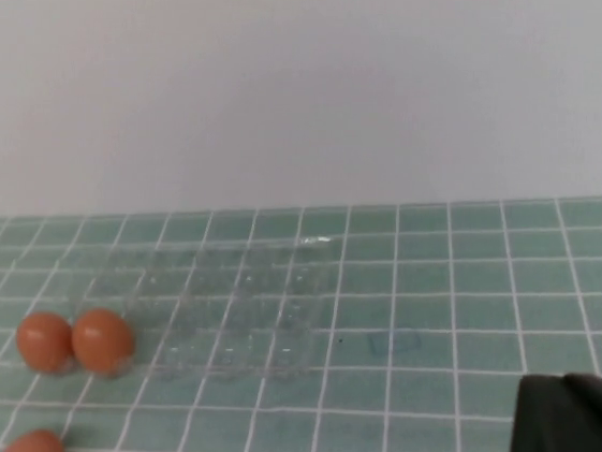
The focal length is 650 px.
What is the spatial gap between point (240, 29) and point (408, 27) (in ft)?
0.448

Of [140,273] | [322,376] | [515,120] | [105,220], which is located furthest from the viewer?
[105,220]

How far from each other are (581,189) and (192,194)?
0.377 metres

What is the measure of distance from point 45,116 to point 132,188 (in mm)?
106

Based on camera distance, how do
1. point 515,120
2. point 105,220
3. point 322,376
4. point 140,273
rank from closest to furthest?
point 322,376 < point 515,120 < point 140,273 < point 105,220

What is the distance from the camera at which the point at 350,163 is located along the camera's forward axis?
0.621m

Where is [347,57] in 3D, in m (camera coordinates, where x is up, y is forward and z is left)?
(0.140, 0.549, -0.039)

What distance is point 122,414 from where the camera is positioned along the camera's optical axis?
490 millimetres

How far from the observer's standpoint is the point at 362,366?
1.604ft

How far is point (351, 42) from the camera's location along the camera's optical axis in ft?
1.771

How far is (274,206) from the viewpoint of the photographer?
26.30 inches

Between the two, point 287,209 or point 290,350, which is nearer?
point 290,350

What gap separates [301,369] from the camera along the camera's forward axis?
0.496 meters

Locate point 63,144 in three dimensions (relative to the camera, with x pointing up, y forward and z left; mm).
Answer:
(80, 653, 234)

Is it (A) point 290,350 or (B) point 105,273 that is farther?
(B) point 105,273

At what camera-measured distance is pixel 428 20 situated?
20.50 inches

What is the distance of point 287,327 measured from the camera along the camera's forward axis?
0.533 meters

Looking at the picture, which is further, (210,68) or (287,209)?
(287,209)

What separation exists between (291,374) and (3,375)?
0.800ft

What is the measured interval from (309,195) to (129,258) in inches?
7.40

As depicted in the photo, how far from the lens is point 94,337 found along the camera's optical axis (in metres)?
0.492

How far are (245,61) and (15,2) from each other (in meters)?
0.197

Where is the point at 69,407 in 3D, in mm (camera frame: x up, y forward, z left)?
(-140, 504, 179)
